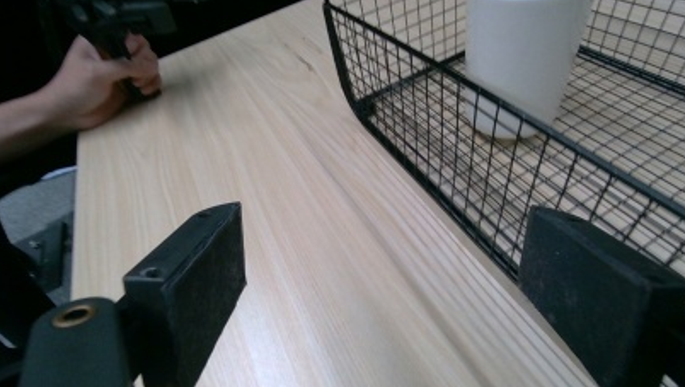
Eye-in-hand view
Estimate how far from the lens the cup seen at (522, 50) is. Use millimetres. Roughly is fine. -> 213 millimetres
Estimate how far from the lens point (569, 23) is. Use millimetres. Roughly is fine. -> 201 millimetres
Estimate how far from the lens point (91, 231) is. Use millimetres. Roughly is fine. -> 307 millimetres
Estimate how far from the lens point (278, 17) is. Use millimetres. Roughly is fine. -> 534 millimetres
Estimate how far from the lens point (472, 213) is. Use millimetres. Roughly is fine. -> 242 millimetres
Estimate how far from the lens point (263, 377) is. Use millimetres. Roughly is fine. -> 200 millimetres
